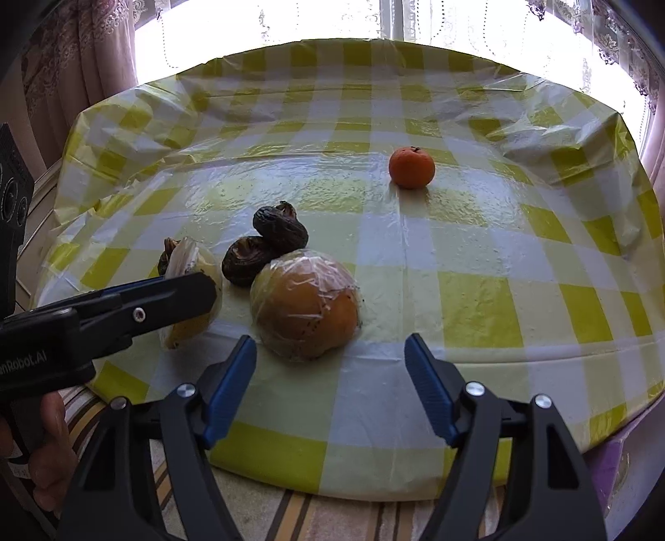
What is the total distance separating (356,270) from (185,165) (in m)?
0.33

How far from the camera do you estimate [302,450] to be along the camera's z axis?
0.10 m

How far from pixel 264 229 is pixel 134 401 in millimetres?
145

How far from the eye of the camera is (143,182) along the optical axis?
0.998 ft

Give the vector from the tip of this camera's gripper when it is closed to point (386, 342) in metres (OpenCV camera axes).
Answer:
(0.029, 0.001, 0.006)

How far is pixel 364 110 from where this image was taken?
1.265 feet

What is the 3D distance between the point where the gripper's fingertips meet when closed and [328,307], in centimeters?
2.2

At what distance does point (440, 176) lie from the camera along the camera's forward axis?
248 millimetres

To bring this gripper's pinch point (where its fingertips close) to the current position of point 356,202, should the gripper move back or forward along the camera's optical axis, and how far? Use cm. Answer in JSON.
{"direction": "forward", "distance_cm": 8.9}

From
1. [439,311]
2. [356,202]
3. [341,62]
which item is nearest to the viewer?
[439,311]

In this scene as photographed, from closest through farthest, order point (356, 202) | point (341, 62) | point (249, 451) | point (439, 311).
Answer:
point (249, 451) → point (439, 311) → point (356, 202) → point (341, 62)

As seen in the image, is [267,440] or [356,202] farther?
[356,202]

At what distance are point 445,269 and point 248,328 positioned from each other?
0.444ft

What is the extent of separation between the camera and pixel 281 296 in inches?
4.85

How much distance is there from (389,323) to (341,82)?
49.3 cm

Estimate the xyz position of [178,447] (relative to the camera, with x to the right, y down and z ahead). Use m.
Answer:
(-0.040, 0.046, 0.047)

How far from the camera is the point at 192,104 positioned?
411 millimetres

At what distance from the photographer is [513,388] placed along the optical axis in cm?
10.7

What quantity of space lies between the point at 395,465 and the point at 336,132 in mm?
397

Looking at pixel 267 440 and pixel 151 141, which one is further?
pixel 151 141

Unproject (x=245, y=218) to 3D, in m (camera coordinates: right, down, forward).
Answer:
(-0.077, -0.049, 0.215)

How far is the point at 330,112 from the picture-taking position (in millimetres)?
395

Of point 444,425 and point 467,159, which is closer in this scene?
point 444,425

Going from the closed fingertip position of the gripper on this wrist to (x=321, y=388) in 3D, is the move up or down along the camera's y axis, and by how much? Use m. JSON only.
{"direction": "down", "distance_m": 0.021}

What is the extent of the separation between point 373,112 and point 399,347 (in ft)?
1.35

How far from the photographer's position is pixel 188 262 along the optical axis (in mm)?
111

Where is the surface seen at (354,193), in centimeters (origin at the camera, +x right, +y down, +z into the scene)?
(2.1, -7.4, 22.8)
